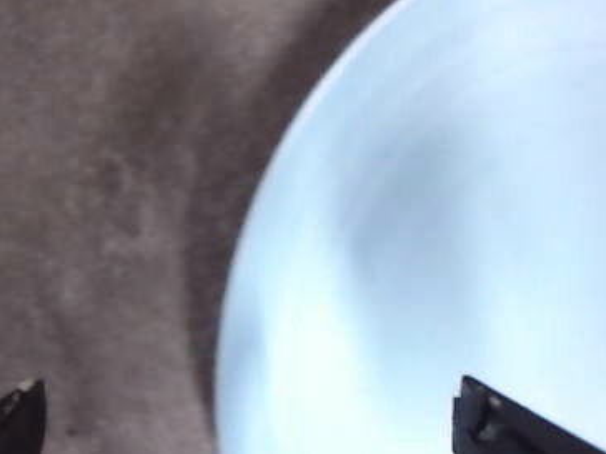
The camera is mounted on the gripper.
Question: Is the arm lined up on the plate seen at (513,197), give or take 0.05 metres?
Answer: no

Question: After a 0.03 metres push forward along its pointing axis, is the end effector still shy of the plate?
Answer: yes

